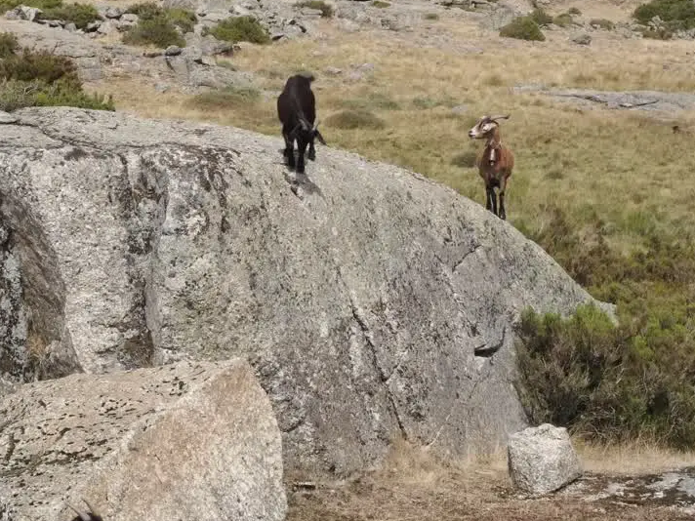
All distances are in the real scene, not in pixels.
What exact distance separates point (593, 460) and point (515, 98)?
31324mm

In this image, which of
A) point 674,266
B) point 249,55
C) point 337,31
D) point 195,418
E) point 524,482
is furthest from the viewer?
point 337,31

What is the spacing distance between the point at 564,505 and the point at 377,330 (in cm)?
255

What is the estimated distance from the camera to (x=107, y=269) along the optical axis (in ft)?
32.2

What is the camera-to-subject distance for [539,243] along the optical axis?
2113 cm

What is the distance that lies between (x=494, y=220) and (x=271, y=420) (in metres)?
7.09

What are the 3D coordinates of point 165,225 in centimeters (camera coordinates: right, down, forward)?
(-168, -32, 981)

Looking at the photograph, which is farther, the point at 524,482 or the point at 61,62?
the point at 61,62

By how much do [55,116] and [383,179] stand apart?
3.91m

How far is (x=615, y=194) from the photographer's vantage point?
91.3 feet

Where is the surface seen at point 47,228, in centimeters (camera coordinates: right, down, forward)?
(-275, -29, 966)

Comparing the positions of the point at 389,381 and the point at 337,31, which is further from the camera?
the point at 337,31

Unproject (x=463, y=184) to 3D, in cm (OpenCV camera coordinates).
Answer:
(289, -190, 2704)

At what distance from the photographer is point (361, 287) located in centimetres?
1131

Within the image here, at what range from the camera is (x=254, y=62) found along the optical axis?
45021 mm

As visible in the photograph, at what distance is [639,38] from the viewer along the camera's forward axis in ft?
207

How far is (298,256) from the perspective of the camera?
10686 millimetres

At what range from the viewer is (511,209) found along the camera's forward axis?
2542 centimetres

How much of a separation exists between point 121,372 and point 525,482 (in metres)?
4.27

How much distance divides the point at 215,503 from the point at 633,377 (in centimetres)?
809

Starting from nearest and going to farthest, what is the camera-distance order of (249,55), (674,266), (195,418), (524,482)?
1. (195,418)
2. (524,482)
3. (674,266)
4. (249,55)

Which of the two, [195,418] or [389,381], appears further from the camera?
[389,381]

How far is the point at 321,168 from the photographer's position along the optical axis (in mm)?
12021
